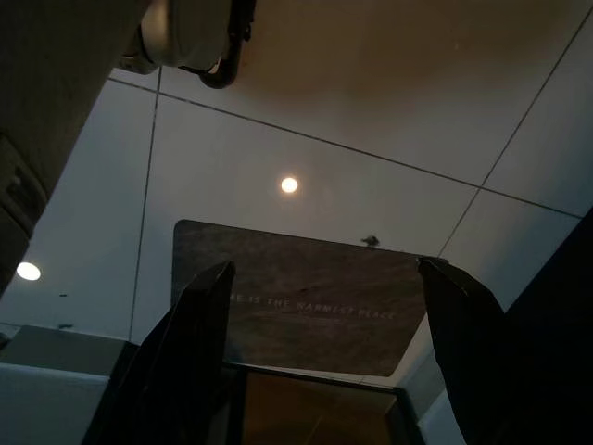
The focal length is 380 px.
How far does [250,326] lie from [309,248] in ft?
0.789

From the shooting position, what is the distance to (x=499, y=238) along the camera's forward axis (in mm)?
729

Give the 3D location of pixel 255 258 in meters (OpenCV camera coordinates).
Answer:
(-0.076, 0.085, 0.729)

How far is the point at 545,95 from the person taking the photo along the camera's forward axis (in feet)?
1.906

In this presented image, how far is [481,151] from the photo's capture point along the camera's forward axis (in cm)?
62.6

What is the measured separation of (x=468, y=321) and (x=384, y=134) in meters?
0.551

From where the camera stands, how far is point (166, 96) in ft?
1.846

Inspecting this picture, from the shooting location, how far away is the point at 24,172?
125 mm

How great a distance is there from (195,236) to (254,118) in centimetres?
25.9

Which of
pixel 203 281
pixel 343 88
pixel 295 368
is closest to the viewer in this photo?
pixel 203 281

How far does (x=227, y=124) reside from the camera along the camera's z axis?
585mm

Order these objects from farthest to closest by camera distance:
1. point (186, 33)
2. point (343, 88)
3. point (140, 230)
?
1. point (140, 230)
2. point (343, 88)
3. point (186, 33)

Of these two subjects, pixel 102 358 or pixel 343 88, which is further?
pixel 102 358

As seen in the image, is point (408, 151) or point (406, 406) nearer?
point (408, 151)

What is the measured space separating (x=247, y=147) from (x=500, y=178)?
44.6cm

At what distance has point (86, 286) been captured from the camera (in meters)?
0.770

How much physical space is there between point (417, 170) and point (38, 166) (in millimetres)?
593

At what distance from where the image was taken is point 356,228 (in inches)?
27.54

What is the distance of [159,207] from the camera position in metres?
0.670

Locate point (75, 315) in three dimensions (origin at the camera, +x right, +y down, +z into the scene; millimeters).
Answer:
(-472, 219, 804)

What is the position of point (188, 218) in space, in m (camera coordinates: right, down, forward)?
(-0.193, 0.007, 0.682)

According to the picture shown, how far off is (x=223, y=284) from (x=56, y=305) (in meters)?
0.863
